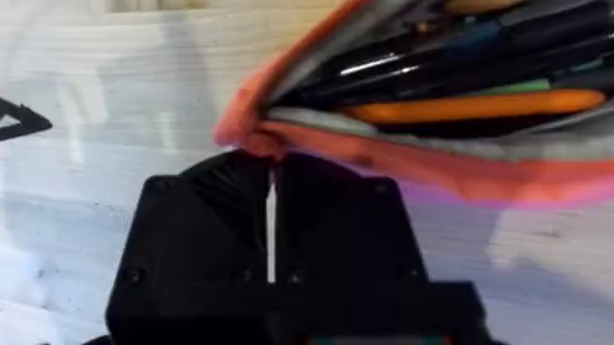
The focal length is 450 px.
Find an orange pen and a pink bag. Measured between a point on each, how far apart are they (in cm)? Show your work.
Orange pen: at (477, 105), depth ≈ 19.9 cm
Pink bag: at (557, 187), depth ≈ 18.0 cm
Gap across the image ≈ 4.1 cm
Depth gap = 19.9 - 18.0 = 1.9 cm
Total distance = √(gap across the image² + depth gap²) = √(4.1² + 1.9²) = 4.5 cm
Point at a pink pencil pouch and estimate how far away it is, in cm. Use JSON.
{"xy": [459, 165], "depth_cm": 18.0}
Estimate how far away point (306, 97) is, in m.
0.197
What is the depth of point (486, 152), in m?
0.190
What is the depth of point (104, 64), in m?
0.316
